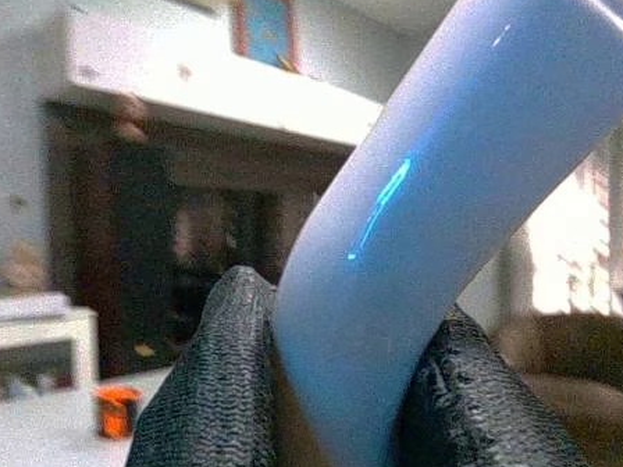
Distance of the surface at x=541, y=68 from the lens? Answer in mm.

about 69 mm

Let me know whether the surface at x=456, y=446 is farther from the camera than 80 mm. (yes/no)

no

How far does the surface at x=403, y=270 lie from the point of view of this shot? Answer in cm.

about 7 cm

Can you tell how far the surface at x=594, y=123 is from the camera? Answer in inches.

about 3 in

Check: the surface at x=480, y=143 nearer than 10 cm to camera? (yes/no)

yes

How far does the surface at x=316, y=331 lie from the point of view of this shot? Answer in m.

about 0.07 m

